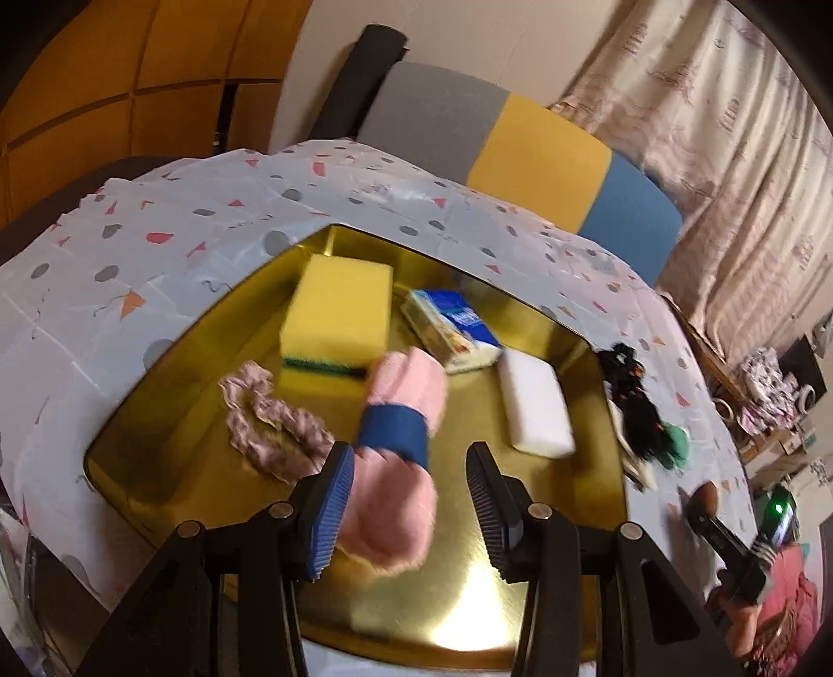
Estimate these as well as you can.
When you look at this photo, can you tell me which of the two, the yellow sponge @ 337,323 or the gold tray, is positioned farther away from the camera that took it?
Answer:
Depth comparison of the yellow sponge @ 337,323 and the gold tray: the farther is the yellow sponge.
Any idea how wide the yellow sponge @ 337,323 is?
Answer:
The yellow sponge @ 337,323 measures 71 mm across.
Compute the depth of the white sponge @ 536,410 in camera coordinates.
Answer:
Along the camera's viewing axis, the white sponge @ 536,410 is 229 mm out.
